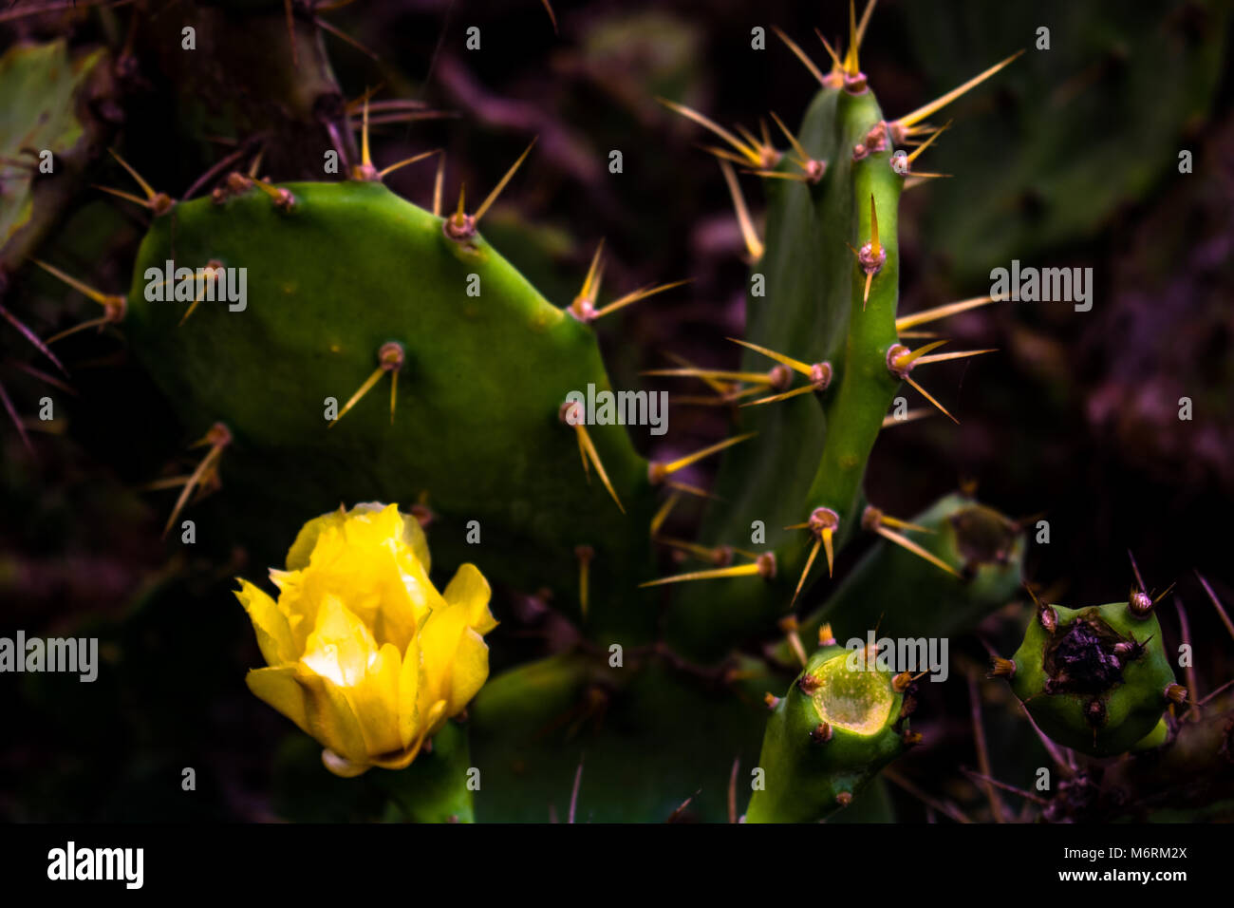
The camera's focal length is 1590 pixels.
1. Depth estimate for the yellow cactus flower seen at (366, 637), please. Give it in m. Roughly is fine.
0.35 m
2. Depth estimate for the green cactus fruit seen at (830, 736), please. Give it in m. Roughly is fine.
0.36 m
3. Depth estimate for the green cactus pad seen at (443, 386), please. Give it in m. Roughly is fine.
0.43 m
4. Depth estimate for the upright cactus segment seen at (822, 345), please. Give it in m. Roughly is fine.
0.43 m
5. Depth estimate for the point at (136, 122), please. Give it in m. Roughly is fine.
0.47 m
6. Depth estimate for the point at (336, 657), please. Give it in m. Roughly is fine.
0.35 m
